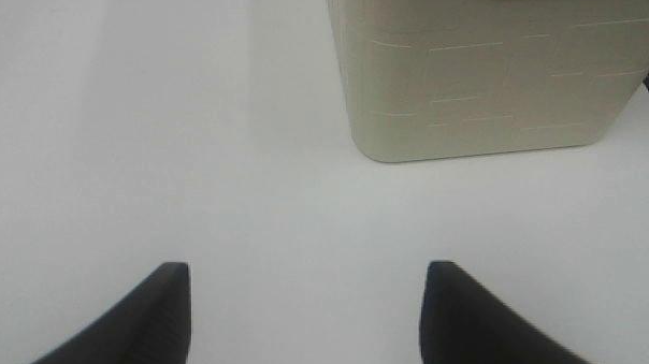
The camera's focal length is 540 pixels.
<question>Operator check: the beige bin at <467, 62> left or right of TCP?</question>
<answer>right</answer>
<question>Going 10 cm along the direction the fingers point: short of the beige bin at <467, 62> still?</question>
<answer>yes</answer>
